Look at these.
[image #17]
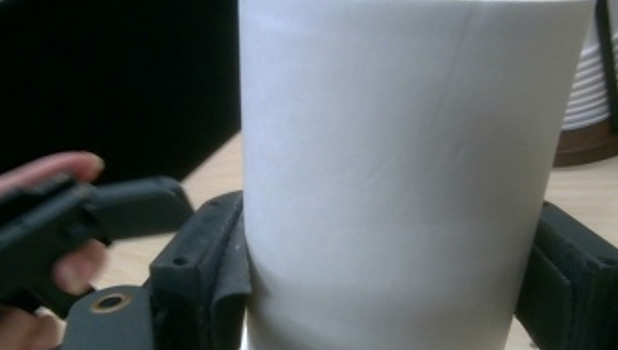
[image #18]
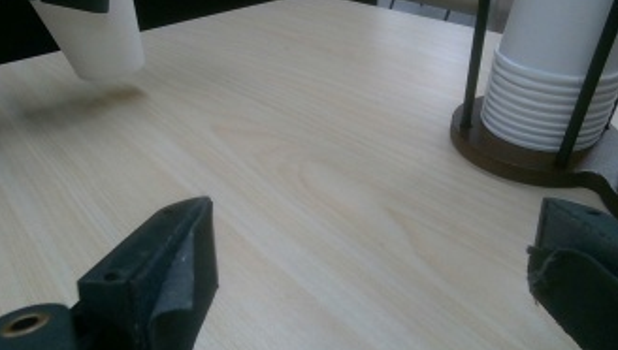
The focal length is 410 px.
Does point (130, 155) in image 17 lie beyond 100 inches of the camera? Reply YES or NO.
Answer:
NO
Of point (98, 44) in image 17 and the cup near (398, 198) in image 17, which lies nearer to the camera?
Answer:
That would be the cup near (398, 198) in image 17.
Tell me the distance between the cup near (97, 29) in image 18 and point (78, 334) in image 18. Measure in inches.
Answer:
12.1 inches
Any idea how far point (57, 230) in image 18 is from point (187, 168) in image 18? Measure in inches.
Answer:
About 3.1 inches, straight-line.
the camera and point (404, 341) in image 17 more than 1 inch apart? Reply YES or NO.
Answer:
YES
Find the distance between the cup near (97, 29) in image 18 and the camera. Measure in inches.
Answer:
Depth: 12.3 inches.
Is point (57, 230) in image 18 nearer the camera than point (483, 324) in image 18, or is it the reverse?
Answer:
Point (483, 324) in image 18 is closest.
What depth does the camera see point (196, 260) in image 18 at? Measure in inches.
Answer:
About 3.2 inches from the camera.
